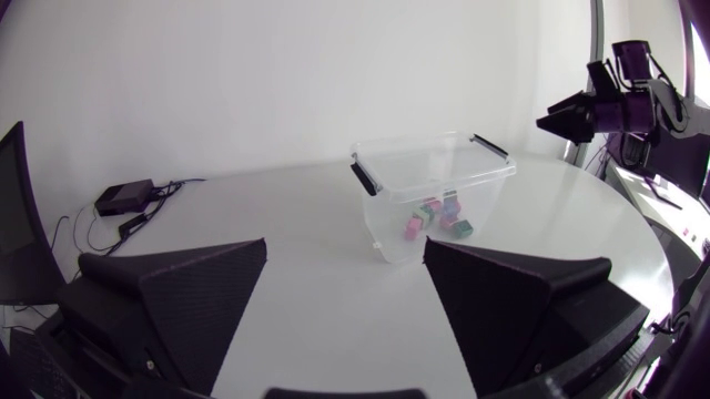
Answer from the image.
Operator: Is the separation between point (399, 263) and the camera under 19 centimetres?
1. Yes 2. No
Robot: 2
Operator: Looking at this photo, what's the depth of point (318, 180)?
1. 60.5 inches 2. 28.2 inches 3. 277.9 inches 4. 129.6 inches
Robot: 2
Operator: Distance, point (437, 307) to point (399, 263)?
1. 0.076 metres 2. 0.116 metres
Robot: 2
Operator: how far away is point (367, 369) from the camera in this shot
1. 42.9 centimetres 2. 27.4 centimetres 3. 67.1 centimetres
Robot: 2
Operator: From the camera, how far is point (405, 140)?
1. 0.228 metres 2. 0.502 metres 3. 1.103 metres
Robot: 2
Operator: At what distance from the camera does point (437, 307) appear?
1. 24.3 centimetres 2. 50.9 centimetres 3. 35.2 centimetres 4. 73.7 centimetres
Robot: 3
